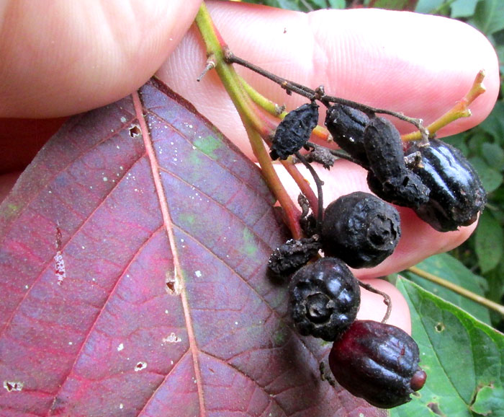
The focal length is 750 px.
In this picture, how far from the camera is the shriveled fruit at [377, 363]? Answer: 10.1 cm.
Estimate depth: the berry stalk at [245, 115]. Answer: 11.2 cm.
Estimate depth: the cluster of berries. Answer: 10.1 cm.
